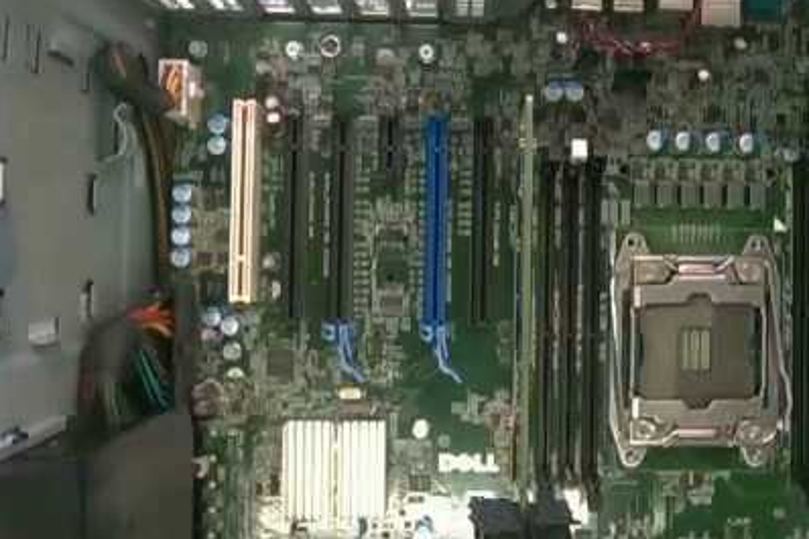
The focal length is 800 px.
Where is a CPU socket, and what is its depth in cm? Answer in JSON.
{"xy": [698, 367], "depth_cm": 35.3}
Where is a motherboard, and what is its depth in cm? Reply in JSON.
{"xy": [639, 373], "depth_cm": 35.2}
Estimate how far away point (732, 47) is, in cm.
35.9
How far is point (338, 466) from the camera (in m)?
0.343
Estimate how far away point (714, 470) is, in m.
0.355
